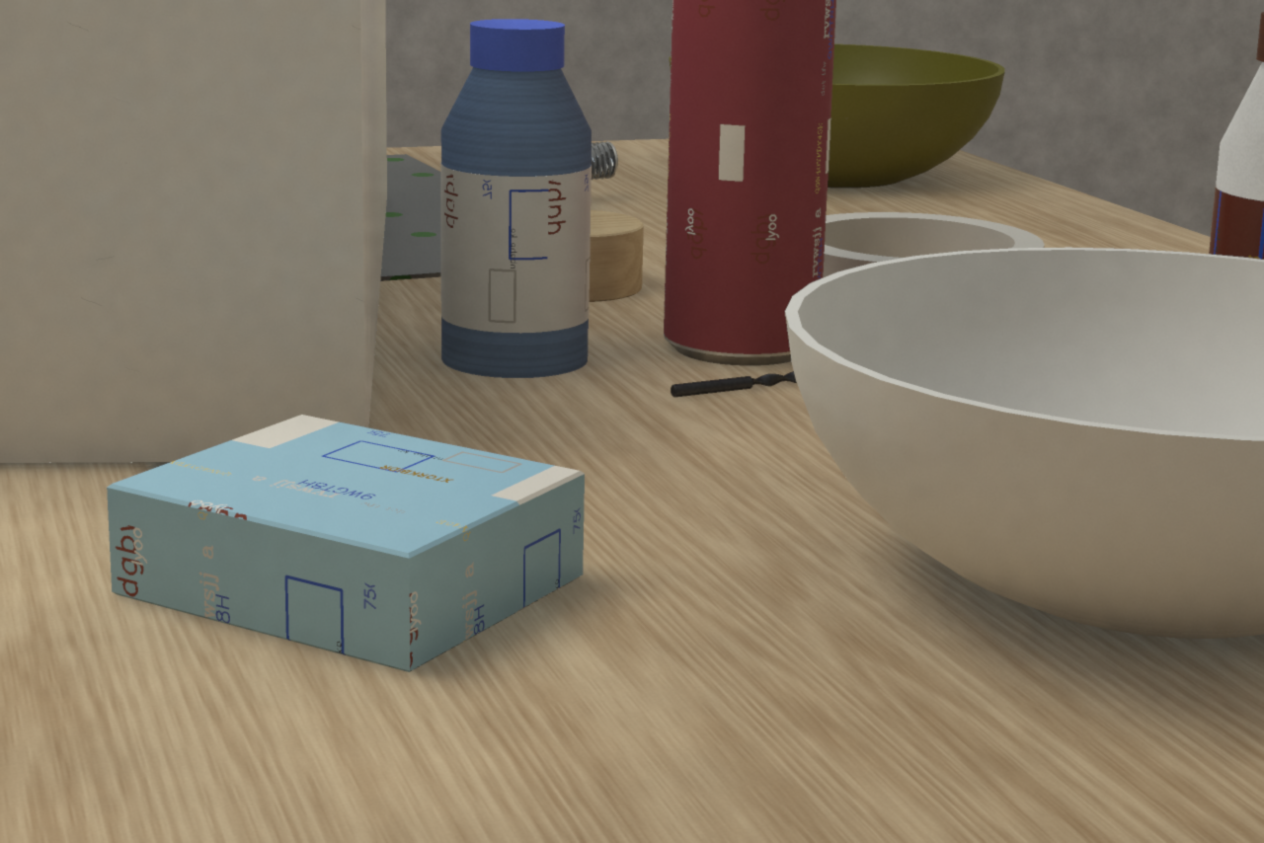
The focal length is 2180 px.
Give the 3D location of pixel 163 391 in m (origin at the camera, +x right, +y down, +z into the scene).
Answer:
(-0.128, -0.008, 0.593)

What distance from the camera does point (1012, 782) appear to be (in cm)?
42.2

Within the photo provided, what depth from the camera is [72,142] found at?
22.52 inches

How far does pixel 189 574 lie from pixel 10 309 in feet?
0.426

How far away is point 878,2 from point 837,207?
2845 millimetres

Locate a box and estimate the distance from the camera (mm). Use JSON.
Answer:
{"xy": [348, 538], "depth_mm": 467}

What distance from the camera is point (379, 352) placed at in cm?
72.4

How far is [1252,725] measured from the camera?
1.477 ft

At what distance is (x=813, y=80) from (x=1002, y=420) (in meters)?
0.275

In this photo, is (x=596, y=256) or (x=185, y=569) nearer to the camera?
(x=185, y=569)

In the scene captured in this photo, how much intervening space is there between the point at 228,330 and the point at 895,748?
24.1 centimetres

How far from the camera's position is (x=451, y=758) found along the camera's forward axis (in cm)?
42.6

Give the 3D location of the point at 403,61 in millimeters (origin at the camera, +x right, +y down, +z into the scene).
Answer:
(-396, -624, 3777)

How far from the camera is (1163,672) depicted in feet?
1.562

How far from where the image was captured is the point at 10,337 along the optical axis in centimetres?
58.5

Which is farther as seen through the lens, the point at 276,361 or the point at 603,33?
the point at 603,33

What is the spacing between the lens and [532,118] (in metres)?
0.678

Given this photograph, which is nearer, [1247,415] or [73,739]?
[73,739]
